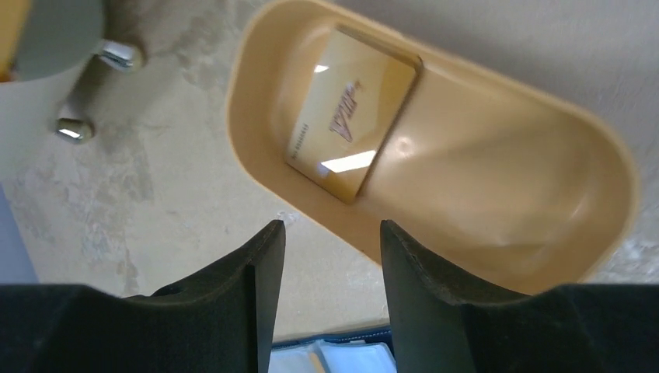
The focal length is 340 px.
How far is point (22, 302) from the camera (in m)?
0.03
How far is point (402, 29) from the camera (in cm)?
17.7
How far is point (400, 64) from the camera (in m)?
0.17
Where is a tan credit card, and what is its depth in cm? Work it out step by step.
Pixel: (364, 74)
Edges: (316, 182), (378, 44)
Size in the image = √((378 − 316)² + (182 − 44)²) = 151 px
Physical size ≈ 8.7 cm
Distance = focal length × physical size / size in the image = 340 × 8.7 / 151 = 19.6 cm
